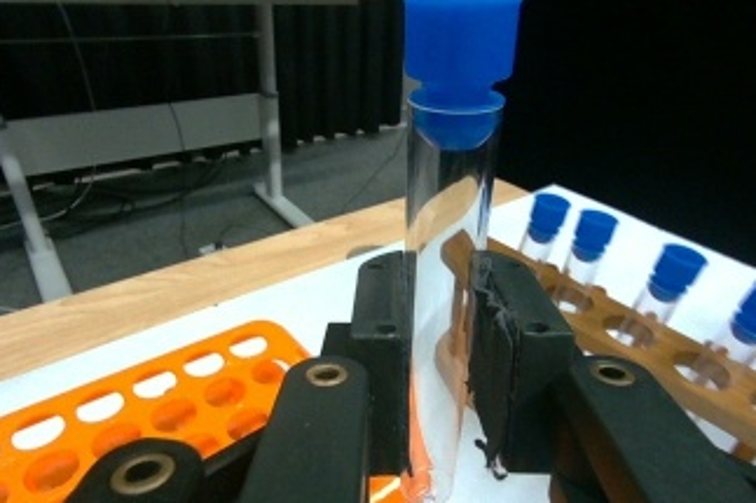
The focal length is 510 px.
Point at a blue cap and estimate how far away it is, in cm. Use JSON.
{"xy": [677, 267], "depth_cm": 19.4}
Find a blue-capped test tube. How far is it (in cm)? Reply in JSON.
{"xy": [551, 207], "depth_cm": 22.7}
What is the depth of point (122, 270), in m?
1.474
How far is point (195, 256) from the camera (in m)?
1.564
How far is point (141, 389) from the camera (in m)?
0.235
